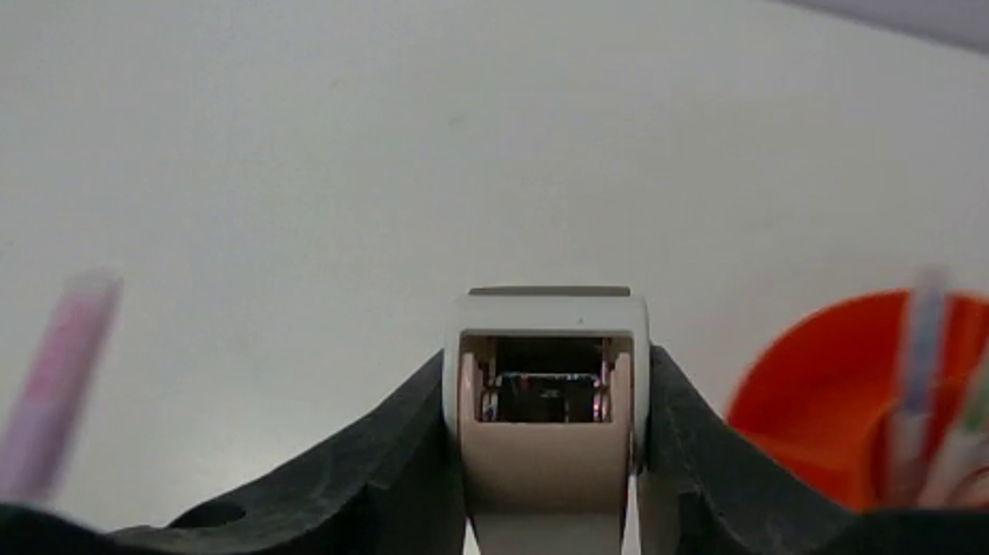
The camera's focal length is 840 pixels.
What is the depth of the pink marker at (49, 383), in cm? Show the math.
True size ≈ 2.7 cm
Endpoints: (29, 376), (83, 396)
Apparent size = √((83 − 29)² + (396 − 376)²) = 58 px
Distance from the camera = focal length × true size / apparent size = 840 × 2.7 / 58 = 39.1 cm
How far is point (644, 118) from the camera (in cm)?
46.5
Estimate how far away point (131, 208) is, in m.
0.470
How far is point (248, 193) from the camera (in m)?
0.467
